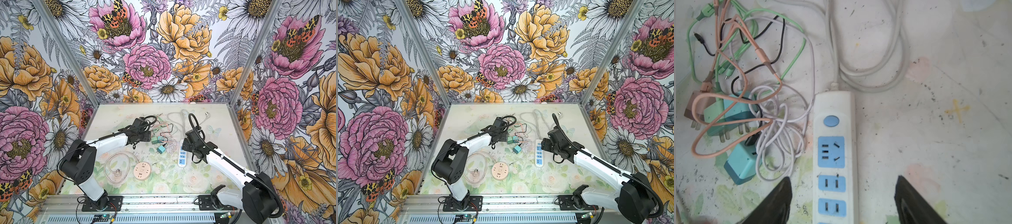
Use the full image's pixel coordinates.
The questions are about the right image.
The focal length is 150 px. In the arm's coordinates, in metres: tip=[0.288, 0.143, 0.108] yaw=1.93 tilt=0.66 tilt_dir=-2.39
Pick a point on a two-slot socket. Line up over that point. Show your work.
Two-slot socket: pixel (831, 183)
Going straight down, the gripper lands at: (864, 152)
Error right in the picture ≈ -0.034 m
Error up in the picture ≈ -0.029 m
Picture right, in the arm's axes = (cos(yaw), sin(yaw)) = (cos(1.93), sin(1.93)) = (-0.352, 0.936)
Picture up, in the arm's axes = (-sin(yaw), cos(yaw)) = (-0.936, -0.352)
Move = error right · picture right + error up · picture up = -0.034 · (-0.352, 0.936) + (-0.029) · (-0.936, -0.352) = (0.039, -0.022) m
Target = tip + move = (0.288, 0.143) + (0.039, -0.022) = (0.327, 0.121) m
Distance to move = √(0.039² + (-0.022)²) = 0.045 m
Already lined up (within 0.02 m)? 0.045 ≥ 0.02, so no
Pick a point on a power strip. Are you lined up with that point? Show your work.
Power strip: pixel (834, 107)
Going straight down, the gripper lands at: (864, 152)
Error right in the picture ≈ -0.031 m
Error up in the picture ≈ 0.053 m
Picture right, in the arm's axes = (cos(yaw), sin(yaw)) = (cos(1.93), sin(1.93)) = (-0.352, 0.936)
Picture up, in the arm's axes = (-sin(yaw), cos(yaw)) = (-0.936, -0.352)
Move = error right · picture right + error up · picture up = -0.031 · (-0.352, 0.936) + 0.053 · (-0.936, -0.352) = (-0.039, -0.048) m
Target = tip + move = (0.288, 0.143) + (-0.039, -0.048) = (0.249, 0.095) m
Distance to move = √((-0.039)² + (-0.048)²) = 0.062 m
Lined up (within 0.02 m)? 0.062 ≥ 0.02, so no
